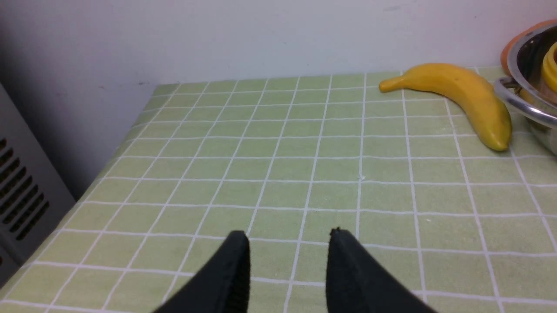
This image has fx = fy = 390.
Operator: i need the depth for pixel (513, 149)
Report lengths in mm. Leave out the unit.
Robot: 371
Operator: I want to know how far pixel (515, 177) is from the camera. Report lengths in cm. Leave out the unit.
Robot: 34.2
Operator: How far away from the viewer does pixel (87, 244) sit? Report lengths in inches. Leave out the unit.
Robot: 13.7
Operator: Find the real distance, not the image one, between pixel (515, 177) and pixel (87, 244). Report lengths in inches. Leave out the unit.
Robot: 14.9
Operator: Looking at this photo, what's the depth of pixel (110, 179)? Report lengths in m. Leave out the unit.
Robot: 0.425
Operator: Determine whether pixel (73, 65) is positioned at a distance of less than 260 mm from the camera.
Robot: nope
